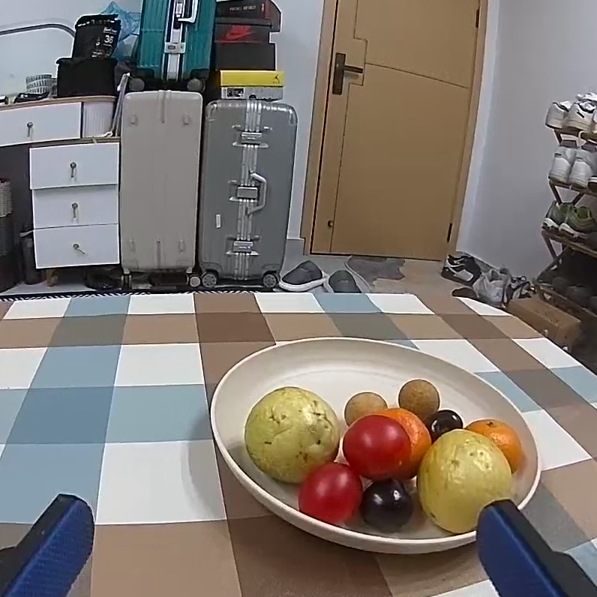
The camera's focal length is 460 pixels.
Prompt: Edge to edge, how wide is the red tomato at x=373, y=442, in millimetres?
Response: It's about 32mm across.

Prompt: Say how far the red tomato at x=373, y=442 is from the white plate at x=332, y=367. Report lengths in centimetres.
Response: I get 14cm.

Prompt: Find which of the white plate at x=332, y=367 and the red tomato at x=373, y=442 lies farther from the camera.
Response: The white plate is the farther one.

